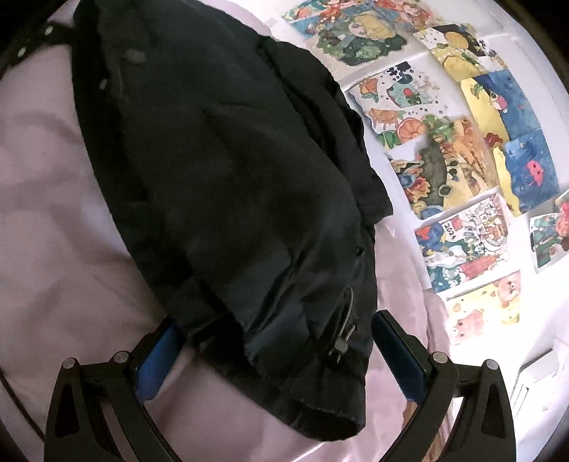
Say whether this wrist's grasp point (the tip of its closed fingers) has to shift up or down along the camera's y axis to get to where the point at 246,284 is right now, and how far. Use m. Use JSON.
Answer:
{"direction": "up", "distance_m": 0.023}

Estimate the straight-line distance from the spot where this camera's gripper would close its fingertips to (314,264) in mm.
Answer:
39

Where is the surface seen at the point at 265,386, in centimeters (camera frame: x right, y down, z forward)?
(-0.7, 6.6, 8.9)

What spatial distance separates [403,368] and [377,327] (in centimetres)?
3.1

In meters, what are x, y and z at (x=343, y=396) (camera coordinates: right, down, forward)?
(0.035, 0.083, 0.097)

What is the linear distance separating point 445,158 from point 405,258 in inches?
14.88

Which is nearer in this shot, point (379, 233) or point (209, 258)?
point (209, 258)

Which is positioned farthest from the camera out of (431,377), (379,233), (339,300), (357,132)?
(379,233)

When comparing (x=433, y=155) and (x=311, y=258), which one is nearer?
(x=311, y=258)

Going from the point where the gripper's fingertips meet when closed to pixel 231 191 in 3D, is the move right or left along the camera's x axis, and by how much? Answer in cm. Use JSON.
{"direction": "left", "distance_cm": 2.1}

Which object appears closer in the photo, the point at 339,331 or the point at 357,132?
the point at 339,331

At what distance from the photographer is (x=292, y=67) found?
1.049 ft

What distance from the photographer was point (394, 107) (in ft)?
1.74

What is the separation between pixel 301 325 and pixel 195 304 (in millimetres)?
52

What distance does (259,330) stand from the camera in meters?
0.08

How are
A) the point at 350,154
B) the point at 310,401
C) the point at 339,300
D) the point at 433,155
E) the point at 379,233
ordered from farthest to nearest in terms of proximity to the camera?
the point at 433,155, the point at 379,233, the point at 350,154, the point at 339,300, the point at 310,401

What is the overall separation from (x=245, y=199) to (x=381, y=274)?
1.114ft

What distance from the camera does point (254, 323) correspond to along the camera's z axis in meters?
0.08

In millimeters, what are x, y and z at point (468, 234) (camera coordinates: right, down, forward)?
(633, -46, 534)

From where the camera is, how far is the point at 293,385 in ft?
0.29

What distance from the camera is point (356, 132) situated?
0.41 m

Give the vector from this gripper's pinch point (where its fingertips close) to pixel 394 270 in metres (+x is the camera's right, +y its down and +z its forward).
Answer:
(0.227, 0.009, 0.265)

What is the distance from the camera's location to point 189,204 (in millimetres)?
74

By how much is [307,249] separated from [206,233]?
4.8 centimetres

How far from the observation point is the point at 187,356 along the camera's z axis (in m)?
0.08

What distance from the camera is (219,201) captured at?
0.264 feet

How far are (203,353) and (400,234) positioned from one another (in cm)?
73.3
